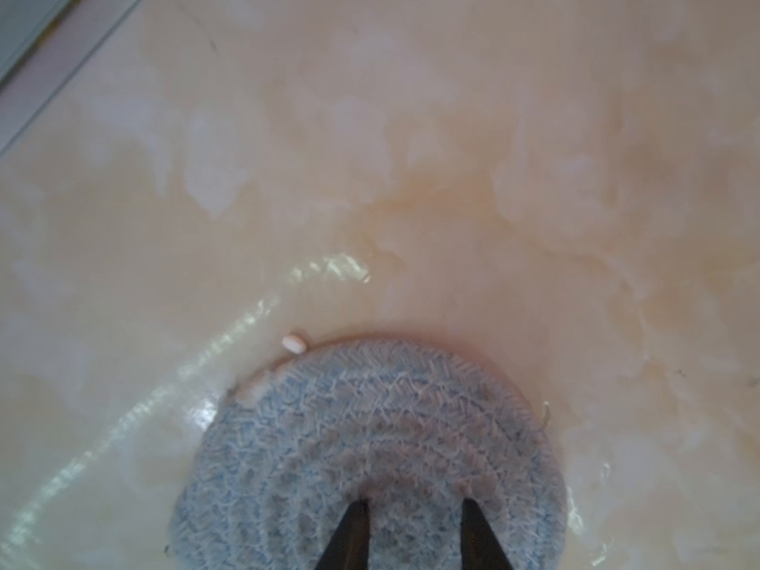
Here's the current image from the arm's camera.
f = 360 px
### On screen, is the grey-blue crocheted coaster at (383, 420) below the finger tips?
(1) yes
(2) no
(2)

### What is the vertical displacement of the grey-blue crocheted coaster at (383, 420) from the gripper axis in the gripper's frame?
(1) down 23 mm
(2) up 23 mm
(2)

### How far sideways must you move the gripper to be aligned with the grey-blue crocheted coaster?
Left 8 mm

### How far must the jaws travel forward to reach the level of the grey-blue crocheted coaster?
9 mm

